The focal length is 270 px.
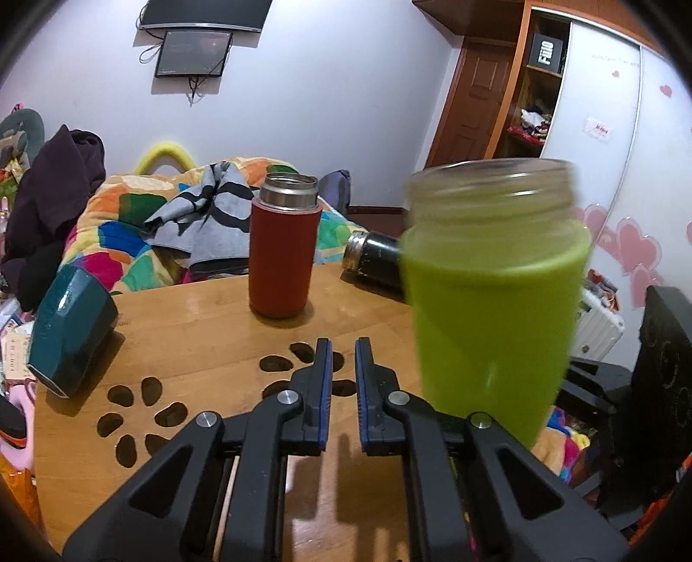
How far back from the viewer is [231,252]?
383 millimetres

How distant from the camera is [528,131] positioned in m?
1.14

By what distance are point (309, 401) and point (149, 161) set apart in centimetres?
173.2

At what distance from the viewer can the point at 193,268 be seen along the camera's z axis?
358mm

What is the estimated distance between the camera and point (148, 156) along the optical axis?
1116 millimetres

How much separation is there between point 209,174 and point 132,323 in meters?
0.45

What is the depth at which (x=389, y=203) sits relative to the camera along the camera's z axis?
2.49m

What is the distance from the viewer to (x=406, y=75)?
1673 millimetres

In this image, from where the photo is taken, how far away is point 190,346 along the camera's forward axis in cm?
19.3

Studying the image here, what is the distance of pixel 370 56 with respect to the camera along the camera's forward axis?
56.35 inches

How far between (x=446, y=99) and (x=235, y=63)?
185.4 centimetres

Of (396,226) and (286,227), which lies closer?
(286,227)

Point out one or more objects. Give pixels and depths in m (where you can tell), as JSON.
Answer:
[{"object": "round wooden table", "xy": [208, 342], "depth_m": 0.202}, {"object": "red steel-rimmed flask", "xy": [283, 247], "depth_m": 0.207}, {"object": "green-sleeved glass cup", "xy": [493, 303]}]

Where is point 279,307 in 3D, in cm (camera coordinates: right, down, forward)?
(-6.2, 2.6, 24.0)

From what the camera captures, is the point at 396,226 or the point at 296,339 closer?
the point at 296,339

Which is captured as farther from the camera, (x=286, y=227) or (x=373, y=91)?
(x=373, y=91)

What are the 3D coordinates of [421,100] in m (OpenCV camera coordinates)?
(0.675, -1.596, 1.916)

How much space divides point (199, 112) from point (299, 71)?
679 millimetres
